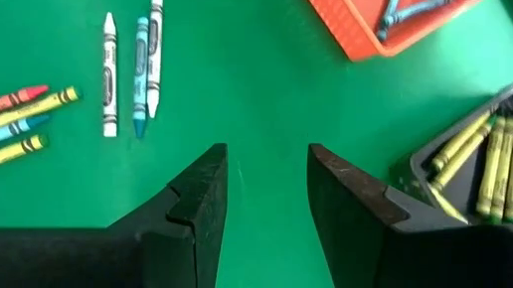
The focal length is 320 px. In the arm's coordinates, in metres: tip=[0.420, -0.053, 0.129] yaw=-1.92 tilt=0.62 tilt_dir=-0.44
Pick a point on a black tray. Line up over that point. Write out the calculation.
Black tray: at (466, 183)
Spot straight below the gripper: (247, 178)
Error right in the picture ≈ 0.172 m
Error up in the picture ≈ -0.004 m
Picture right, in the arm's axes = (cos(yaw), sin(yaw)) = (cos(-1.92), sin(-1.92)) = (-0.342, -0.940)
Picture up, in the arm's axes = (-sin(yaw), cos(yaw)) = (0.940, -0.342)
Move = error right × picture right + error up × picture up = 0.172 × (-0.342, -0.940) + (-0.004) × (0.940, -0.342) = (-0.063, -0.160) m
Goal = tip + move = (0.420, -0.053) + (-0.063, -0.160) = (0.357, -0.213) m
Distance to move = √((-0.063)² + (-0.160)²) = 0.172 m
Lined up to begin with (within 0.02 m)? 0.172 ≥ 0.02, so no
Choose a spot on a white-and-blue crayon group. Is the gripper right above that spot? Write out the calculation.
White-and-blue crayon group: at (140, 72)
Spot straight below the gripper: (247, 178)
Error right in the picture ≈ -0.078 m
Error up in the picture ≈ 0.074 m
Picture right, in the arm's axes = (cos(yaw), sin(yaw)) = (cos(-1.92), sin(-1.92)) = (-0.342, -0.940)
Picture up, in the arm's axes = (-sin(yaw), cos(yaw)) = (0.940, -0.342)
Move = error right × picture right + error up × picture up = -0.078 × (-0.342, -0.940) + 0.074 × (0.940, -0.342) = (0.096, 0.048) m
Goal = tip + move = (0.420, -0.053) + (0.096, 0.048) = (0.516, -0.005) m
Distance to move = √(0.096² + 0.048²) = 0.107 m
Lined up (within 0.02 m)? 0.107 ≥ 0.02, so no
